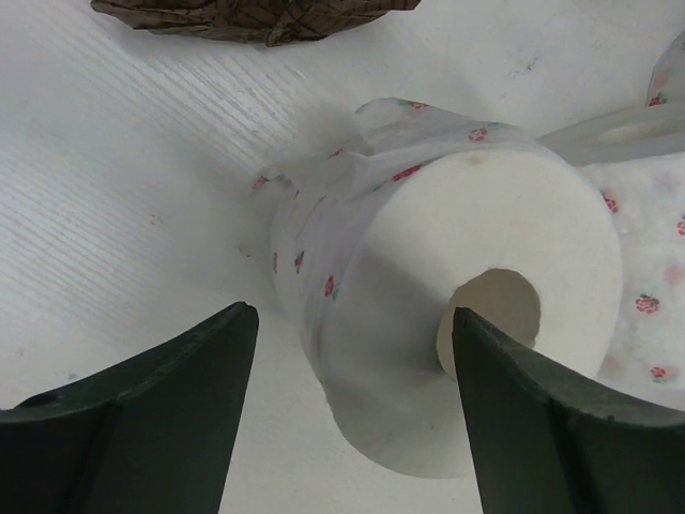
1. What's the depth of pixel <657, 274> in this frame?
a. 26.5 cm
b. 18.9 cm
b
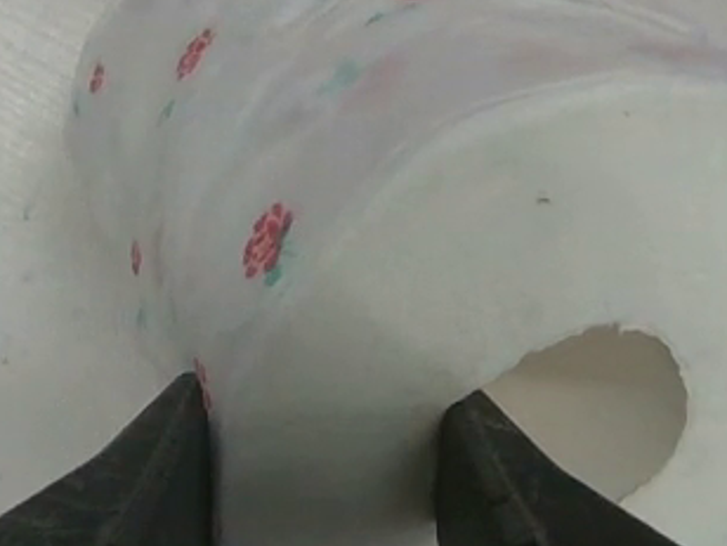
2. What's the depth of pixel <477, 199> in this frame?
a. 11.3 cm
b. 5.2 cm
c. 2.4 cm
a
